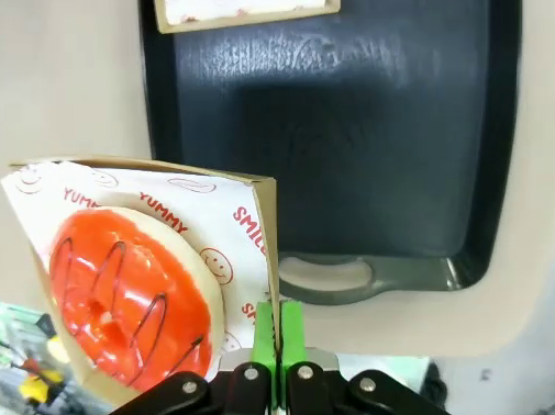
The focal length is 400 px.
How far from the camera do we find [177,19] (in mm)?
270

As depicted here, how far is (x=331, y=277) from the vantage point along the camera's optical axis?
358 mm

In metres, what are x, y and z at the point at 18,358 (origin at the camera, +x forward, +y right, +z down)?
(0.705, -0.573, 0.330)

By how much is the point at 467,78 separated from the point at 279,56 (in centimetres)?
14.9

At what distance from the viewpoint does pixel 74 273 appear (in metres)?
0.147

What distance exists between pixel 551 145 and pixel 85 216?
0.350 m

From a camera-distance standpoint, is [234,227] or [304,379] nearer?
[304,379]

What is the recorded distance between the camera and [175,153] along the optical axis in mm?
331

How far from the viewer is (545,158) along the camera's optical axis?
293 millimetres

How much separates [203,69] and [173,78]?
0.027m

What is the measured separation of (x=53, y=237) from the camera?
159mm

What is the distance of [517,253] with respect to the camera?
33.1 cm

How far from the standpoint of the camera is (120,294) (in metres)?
0.138

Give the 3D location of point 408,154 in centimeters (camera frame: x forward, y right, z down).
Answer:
(31.0, 10.6, -4.3)

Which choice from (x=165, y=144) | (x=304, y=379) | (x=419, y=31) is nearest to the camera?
(x=304, y=379)

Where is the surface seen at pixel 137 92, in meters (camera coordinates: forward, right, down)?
(0.327, -0.122, -0.102)

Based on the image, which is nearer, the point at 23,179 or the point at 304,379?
the point at 304,379

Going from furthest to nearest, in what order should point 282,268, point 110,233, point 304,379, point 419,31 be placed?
point 282,268
point 419,31
point 110,233
point 304,379

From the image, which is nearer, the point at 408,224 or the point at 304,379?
the point at 304,379

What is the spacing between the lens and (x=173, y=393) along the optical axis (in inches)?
3.56

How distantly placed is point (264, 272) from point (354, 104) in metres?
0.199

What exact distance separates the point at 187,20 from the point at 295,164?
0.473 ft

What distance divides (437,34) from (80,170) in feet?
0.865
